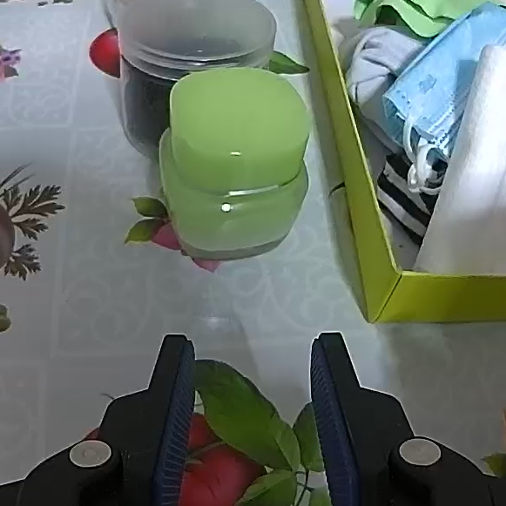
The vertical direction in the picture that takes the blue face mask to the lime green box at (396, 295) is down.
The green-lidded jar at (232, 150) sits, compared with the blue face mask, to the left in the photo.
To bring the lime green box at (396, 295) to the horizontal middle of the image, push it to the left.
